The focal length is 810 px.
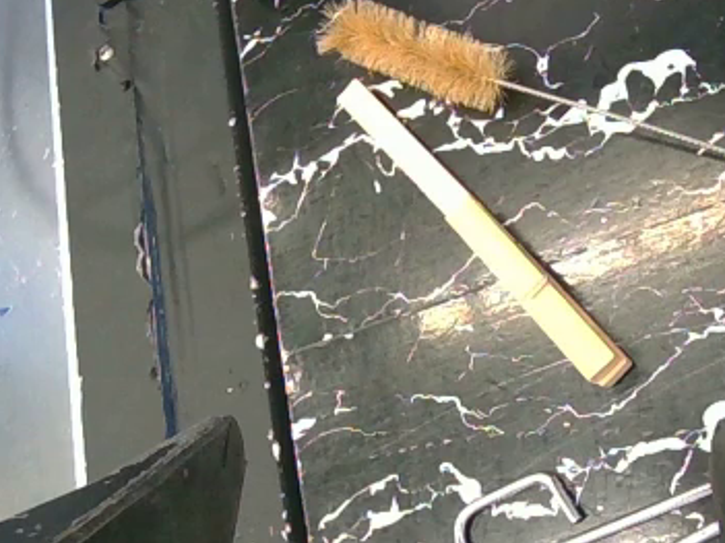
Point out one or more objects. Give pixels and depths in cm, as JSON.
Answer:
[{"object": "bent metal rods", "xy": [624, 523], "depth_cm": 26.0}, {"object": "pale wooden stick", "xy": [480, 232], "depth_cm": 30.5}, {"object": "brown brush", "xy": [414, 52], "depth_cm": 33.3}]

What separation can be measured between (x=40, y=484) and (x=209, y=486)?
1.126ft

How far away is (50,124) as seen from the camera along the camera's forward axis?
0.498m

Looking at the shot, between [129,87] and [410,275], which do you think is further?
[129,87]

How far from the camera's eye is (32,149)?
19.85 inches

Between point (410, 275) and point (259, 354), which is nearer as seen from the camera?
point (410, 275)

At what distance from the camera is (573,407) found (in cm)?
28.2

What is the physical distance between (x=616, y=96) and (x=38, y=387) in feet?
1.098

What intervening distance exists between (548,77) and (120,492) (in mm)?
256

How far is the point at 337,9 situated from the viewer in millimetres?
390

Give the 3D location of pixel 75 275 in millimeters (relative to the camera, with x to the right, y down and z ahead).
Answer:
(-150, 3, 456)

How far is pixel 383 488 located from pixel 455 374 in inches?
2.16

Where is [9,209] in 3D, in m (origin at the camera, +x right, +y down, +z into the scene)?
(-0.202, -0.034, 0.505)

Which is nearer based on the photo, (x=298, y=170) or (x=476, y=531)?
(x=476, y=531)

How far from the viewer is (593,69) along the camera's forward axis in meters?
0.307

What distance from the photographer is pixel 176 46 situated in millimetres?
449

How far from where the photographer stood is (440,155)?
1.115ft

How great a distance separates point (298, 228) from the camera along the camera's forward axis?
0.377 metres
